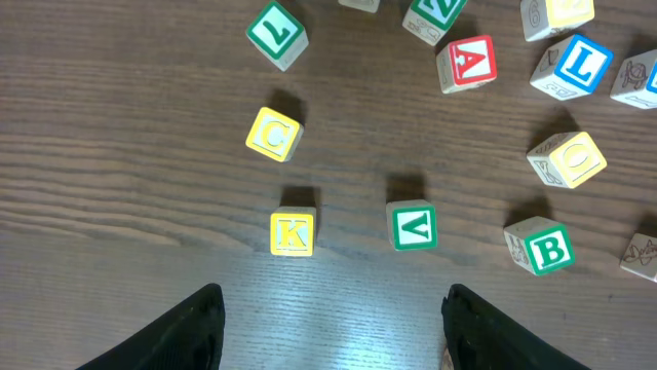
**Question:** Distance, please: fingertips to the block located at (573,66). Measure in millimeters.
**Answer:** 234 millimeters

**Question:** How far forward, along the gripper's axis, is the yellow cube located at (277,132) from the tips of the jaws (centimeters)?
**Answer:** 15.2 centimeters

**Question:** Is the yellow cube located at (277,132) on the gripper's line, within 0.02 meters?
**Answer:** no

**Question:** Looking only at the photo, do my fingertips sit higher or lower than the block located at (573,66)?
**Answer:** lower

